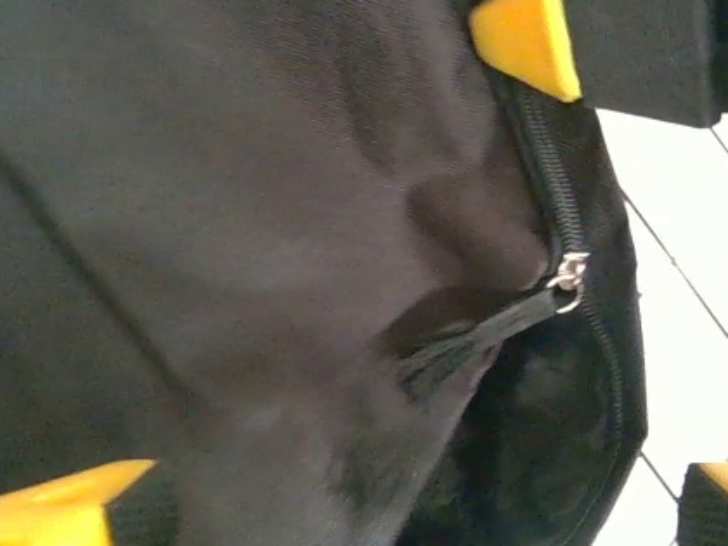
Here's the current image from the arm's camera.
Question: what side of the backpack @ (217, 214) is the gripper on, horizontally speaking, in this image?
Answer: Right

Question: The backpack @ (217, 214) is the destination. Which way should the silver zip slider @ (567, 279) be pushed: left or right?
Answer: Left

